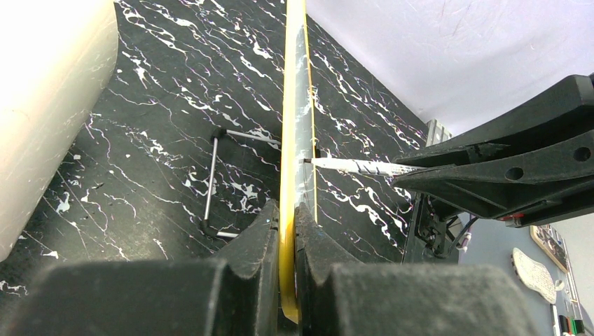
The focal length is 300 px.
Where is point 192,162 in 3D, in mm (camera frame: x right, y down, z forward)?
(-126, -12, 387)

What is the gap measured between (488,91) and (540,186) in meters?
0.633

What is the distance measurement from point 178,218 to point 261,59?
0.338 metres

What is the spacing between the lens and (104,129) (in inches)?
13.68

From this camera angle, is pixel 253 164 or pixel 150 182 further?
pixel 253 164

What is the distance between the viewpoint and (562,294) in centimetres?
73.9

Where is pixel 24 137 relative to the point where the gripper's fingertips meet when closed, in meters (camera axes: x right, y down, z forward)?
(-0.139, -0.035, 0.009)

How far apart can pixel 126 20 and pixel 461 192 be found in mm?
483

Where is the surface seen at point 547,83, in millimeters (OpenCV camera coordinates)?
(554, -189, 646)

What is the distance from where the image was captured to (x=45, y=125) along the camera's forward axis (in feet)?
0.569

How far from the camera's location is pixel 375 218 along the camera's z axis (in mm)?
517

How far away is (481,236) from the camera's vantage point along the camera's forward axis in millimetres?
668

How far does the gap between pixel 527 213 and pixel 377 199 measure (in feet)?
1.091

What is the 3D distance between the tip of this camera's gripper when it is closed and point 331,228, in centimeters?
32.1

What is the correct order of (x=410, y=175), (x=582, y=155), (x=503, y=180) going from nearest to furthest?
(x=582, y=155), (x=503, y=180), (x=410, y=175)

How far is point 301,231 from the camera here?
9.9 centimetres

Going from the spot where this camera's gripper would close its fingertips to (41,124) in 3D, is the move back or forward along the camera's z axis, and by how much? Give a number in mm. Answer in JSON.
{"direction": "forward", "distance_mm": 20}

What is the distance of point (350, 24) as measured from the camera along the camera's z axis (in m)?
0.725

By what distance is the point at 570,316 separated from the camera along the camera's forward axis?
0.711m

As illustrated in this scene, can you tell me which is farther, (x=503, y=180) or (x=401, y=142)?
(x=401, y=142)

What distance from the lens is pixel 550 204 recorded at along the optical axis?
19.3cm

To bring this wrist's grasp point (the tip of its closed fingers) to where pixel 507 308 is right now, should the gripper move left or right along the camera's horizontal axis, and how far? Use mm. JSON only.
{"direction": "right", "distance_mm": 24}

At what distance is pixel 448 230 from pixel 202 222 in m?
0.482

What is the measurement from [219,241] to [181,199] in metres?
0.067

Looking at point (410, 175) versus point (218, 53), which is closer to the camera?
point (410, 175)

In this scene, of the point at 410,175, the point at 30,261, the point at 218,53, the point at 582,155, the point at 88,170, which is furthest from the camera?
the point at 218,53

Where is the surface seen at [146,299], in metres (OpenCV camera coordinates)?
(-0.015, 0.013, 0.031)
